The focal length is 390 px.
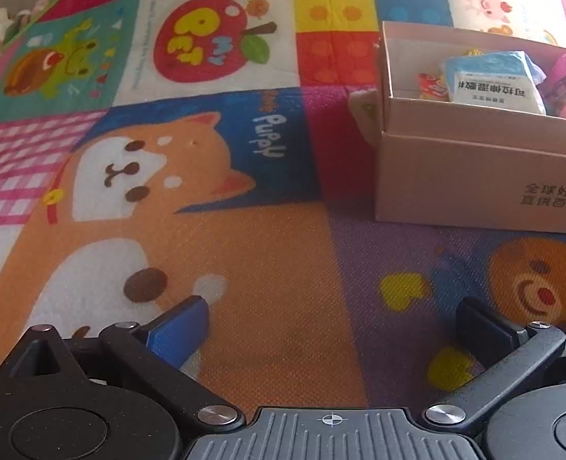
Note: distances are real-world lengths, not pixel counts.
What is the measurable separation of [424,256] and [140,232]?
0.153 meters

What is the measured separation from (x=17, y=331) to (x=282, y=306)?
0.449 ft

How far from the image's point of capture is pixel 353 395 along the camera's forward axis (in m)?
0.130

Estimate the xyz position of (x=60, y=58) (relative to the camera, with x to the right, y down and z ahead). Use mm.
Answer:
(-299, -215, 409)

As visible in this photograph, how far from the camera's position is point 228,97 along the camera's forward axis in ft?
1.123

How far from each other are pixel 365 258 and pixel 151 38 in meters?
0.389

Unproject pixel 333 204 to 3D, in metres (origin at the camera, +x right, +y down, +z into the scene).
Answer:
(0.028, -0.014, 0.216)

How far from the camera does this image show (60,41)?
419mm

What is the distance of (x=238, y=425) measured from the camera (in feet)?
0.205

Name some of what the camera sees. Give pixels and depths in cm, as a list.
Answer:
- box (532,183): 16.3 cm

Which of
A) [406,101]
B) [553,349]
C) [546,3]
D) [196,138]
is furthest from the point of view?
[546,3]

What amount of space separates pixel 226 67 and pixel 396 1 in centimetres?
22.6

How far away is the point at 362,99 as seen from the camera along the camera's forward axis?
0.325m

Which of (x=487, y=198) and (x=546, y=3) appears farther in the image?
(x=546, y=3)

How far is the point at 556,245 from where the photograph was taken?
17.3cm

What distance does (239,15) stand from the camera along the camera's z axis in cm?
40.8

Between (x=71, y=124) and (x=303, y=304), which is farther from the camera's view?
(x=71, y=124)

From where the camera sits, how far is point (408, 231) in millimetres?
194
